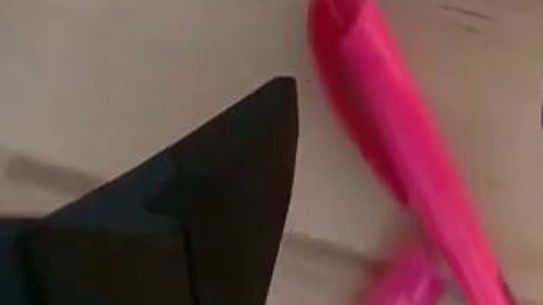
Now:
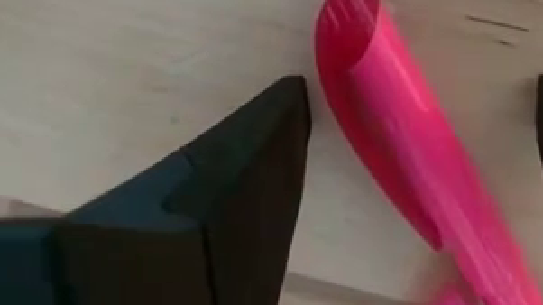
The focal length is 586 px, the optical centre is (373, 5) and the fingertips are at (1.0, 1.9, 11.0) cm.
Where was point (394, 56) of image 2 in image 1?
[378, 36]
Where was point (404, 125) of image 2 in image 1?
[383, 98]
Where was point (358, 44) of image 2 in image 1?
[346, 23]
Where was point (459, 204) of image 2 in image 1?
[427, 170]
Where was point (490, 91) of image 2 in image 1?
[457, 69]
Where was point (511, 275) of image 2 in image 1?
[463, 226]
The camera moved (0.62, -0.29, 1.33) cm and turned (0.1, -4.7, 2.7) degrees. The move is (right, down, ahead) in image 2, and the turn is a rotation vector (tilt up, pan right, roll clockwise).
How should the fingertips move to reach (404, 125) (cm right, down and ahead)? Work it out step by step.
Same point in image 1: (383, 98)
Lens distortion: small
With the camera's turn undone = (383, 98) rotated by (-0.1, 4.7, -2.7) degrees = (436, 98)
Disparity in x = 436 - 404 = 32 px
Pixels from centre = 436 - 373 = 63 px
Depth = (focal length · move right - pixels from centre · move ahead) / disparity = (586 · 0.62 - 63 · 1.33) / 32 = (363.32 - 83.79) / 32 = 279.53 / 32 = 8.7 cm
Right of the camera = (x - centre x) · depth / focal length = (404 - 373) · 8.7 / 586 = 0.5 cm
Down from the camera = (y - centre y) · depth / focal length = (125 - 5) · 8.7 / 586 = 1.8 cm
Offset = (right, down, depth) - fingertips = (0.5, 1.8, 8.7) - (1.0, 1.9, 11.0) = (-0.5, -0.1, -2.3) cm
Between the fingers? yes
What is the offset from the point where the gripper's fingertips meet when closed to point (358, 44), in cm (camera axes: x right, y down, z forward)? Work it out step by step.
Same point in image 1: (346, 23)
Lens distortion: small
With the camera's turn undone = (346, 23) rotated by (-0.1, 4.7, -2.7) degrees = (395, 24)
Disparity in x = 395 - 358 = 37 px
Pixels from centre = 395 - 373 = 22 px
Depth = (focal length · move right - pixels from centre · move ahead) / disparity = (586 · 0.62 - 22 · 1.33) / 37 = (363.32 - 29.26) / 37 = 334.06 / 37 = 9.0 cm
Right of the camera = (x - centre x) · depth / focal length = (358 - 373) · 9.0 / 586 = -0.2 cm
Down from the camera = (y - centre y) · depth / focal length = (44 - 5) · 9.0 / 586 = 0.6 cm
Offset = (right, down, depth) - fingertips = (-0.2, 0.6, 9.0) - (1.0, 1.9, 11.0) = (-1.2, -1.3, -2.0) cm
Between the fingers? no
